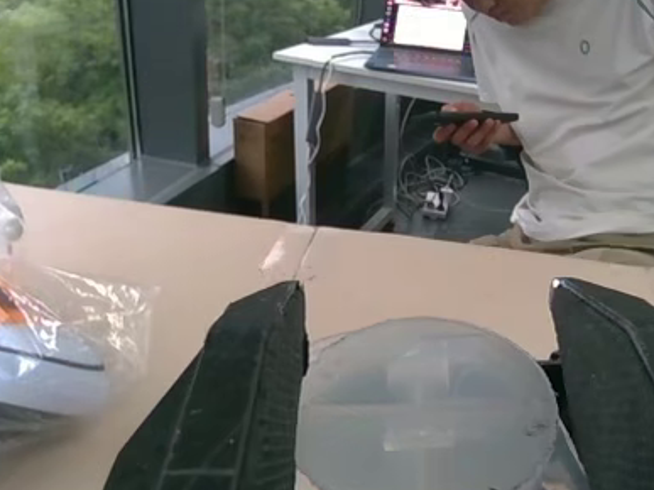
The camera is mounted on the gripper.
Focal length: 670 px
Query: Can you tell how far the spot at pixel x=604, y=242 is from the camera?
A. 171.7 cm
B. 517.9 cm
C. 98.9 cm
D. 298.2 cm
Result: C
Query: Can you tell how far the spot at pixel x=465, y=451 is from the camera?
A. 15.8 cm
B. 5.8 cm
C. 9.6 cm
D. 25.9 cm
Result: C
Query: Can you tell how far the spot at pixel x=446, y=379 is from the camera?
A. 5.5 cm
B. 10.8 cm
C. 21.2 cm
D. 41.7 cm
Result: B
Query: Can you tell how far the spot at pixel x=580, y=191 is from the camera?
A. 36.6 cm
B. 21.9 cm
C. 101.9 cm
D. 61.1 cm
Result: C
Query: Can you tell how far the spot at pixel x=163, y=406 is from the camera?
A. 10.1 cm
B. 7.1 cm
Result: B
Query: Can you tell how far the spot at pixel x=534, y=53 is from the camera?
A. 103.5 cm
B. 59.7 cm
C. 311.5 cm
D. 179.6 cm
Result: A
